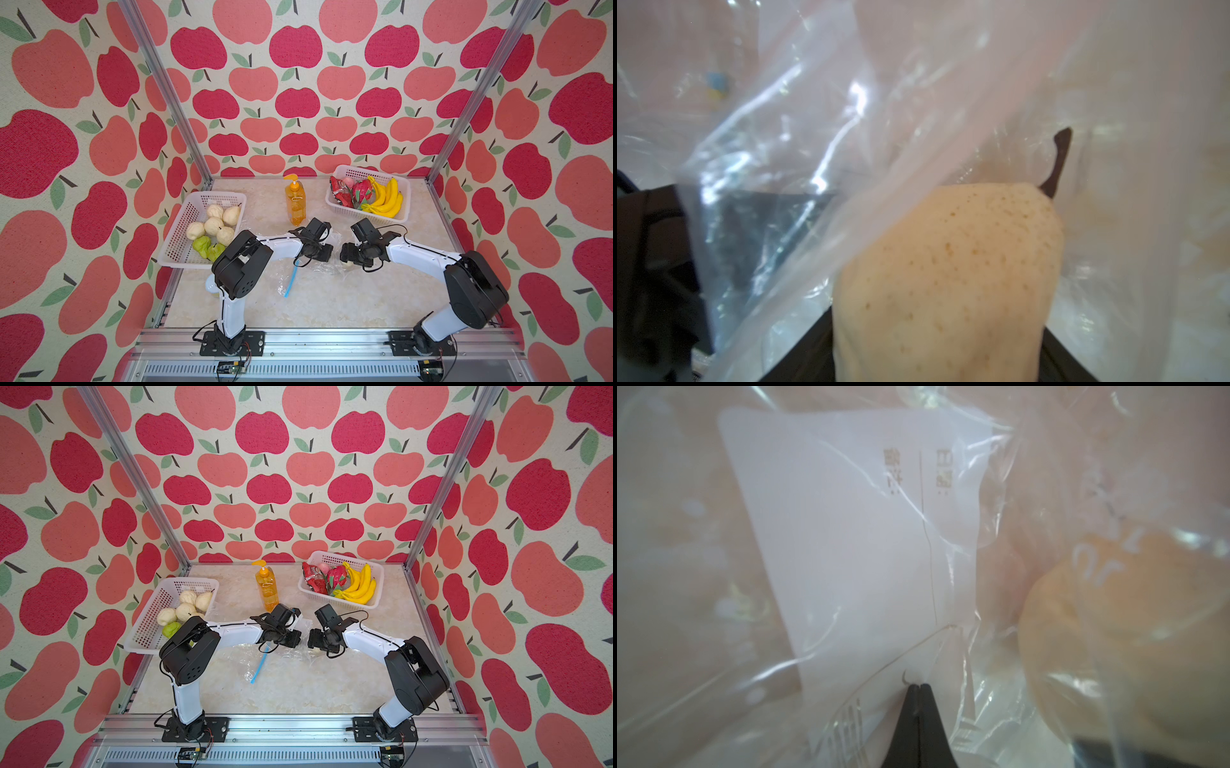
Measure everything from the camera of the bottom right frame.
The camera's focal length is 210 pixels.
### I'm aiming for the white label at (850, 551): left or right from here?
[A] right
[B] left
B

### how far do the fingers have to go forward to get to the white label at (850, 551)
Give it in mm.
10 millimetres

